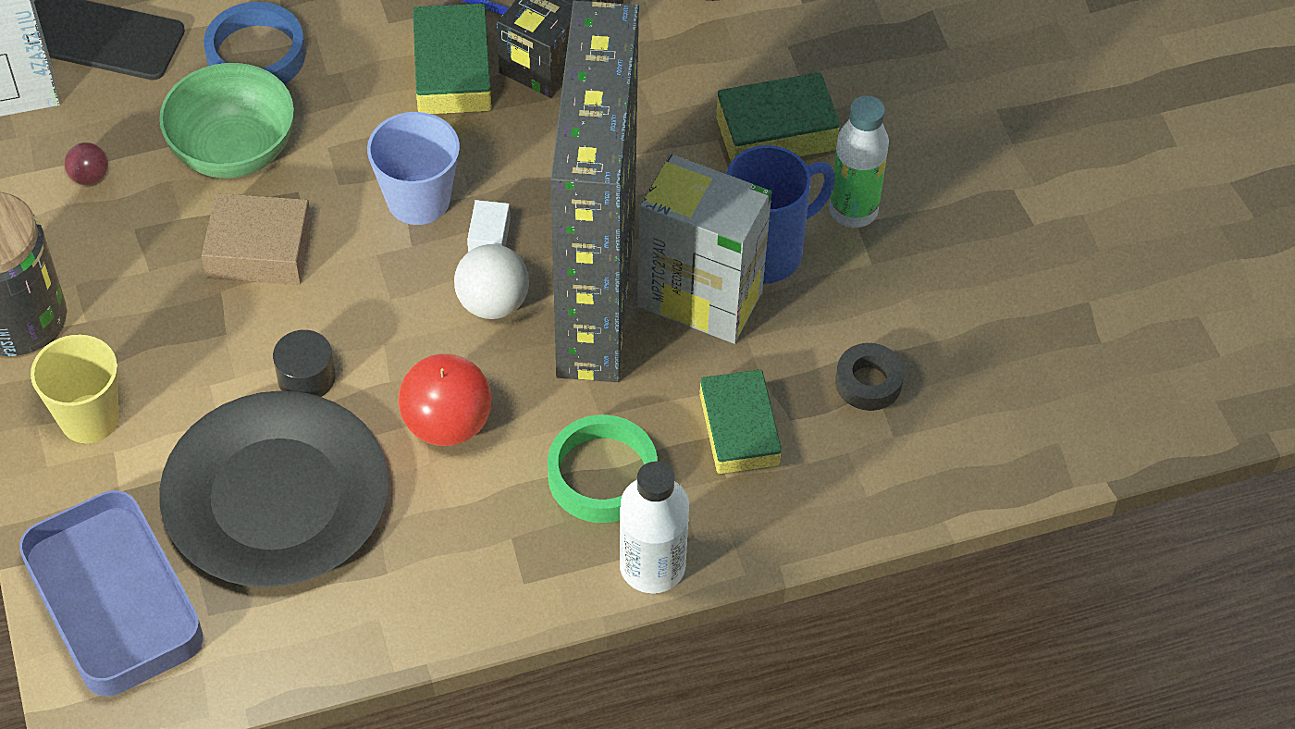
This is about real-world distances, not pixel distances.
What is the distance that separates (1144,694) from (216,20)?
1.295m

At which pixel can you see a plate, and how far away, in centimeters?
[273,488], 210.1 centimeters

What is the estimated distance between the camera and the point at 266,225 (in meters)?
2.218

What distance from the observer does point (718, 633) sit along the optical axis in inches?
112.25

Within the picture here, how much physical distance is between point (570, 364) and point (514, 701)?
0.755 meters

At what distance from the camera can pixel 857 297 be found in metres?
2.227

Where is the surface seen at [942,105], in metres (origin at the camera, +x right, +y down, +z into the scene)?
(0.282, -0.249, 2.353)

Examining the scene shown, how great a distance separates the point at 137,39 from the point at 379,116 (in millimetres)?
253

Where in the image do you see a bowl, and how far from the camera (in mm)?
(228,119), 2323 mm

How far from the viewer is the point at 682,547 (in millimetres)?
2015

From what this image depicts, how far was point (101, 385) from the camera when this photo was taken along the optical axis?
2138 mm

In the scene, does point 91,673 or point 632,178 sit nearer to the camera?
point 91,673

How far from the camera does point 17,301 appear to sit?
2109mm

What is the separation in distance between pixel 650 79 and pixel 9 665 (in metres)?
1.061

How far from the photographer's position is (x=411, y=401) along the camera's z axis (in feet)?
6.843

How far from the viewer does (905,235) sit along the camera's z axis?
2.266 meters

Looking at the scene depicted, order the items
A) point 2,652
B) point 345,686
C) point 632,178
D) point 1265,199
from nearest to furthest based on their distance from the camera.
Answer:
point 345,686, point 632,178, point 1265,199, point 2,652

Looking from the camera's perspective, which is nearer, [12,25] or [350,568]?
[350,568]

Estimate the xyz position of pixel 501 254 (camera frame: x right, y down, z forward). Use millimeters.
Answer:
(-129, -97, 2167)
